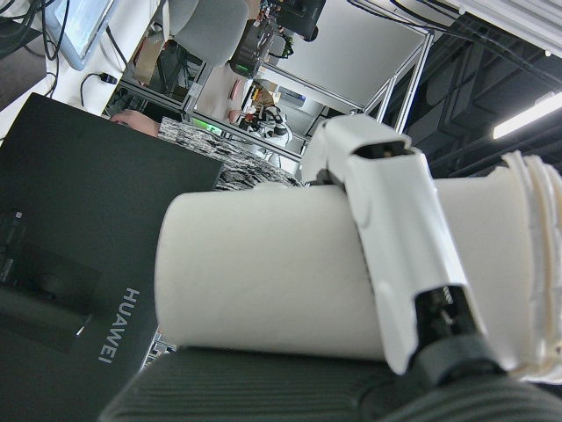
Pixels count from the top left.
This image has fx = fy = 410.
Between the surface at [249, 270] and the surface at [236, 55], the one closer to the camera is the surface at [249, 270].
The actual distance between the surface at [25, 269] and the surface at [249, 270] is close to 584 millimetres.
Relative to the camera, the surface at [349, 222] sits at a depth of 107 millimetres.
